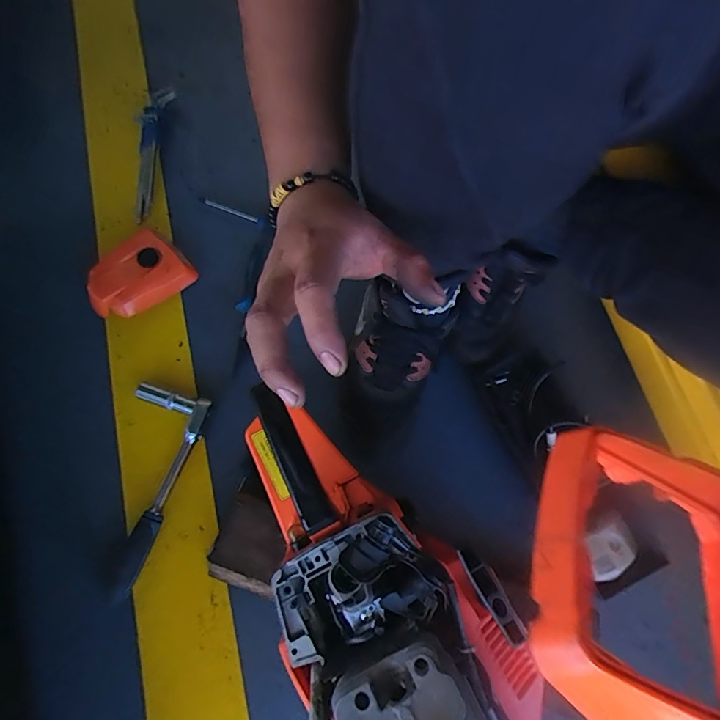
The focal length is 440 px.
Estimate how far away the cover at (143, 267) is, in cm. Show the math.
Edge pixels: (93, 309), (176, 248)
Actual span ≈ 13.7 cm
Span in the image = sqrt((176 - 93)^2 + (309 - 248)^2) = 103 px
Depth = focal length * actual span / span in the image = 440 * 13.7 / 103 = 58.5 cm
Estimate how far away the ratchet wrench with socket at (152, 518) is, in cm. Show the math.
Edge pixels: (175, 392), (116, 601)
Actual span ≈ 25.4 cm
Span in the image = sqrt((175 - 116)^2 + (601 - 392)^2) = 217 px
Depth = focal length * actual span / span in the image = 440 * 25.4 / 217 = 51.5 cm
